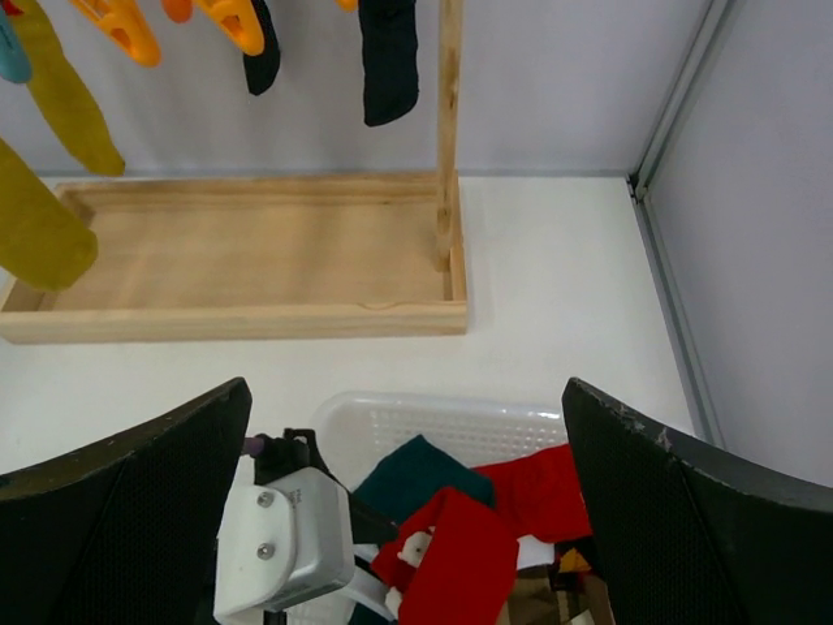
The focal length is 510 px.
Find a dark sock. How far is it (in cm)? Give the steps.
Location: (395, 94)
Endpoints: (363, 63), (415, 60)
Size in the image = √((415 - 363)² + (63 - 60)²) = 52 px
Physical size ≈ 5.6 cm
Depth = focal length × physical size / size in the image = 510 × 5.6 / 52 = 54.9 cm
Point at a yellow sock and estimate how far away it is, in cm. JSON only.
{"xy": [47, 246], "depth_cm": 46.6}
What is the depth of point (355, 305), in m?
0.589
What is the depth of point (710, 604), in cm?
7.6
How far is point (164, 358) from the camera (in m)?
0.613
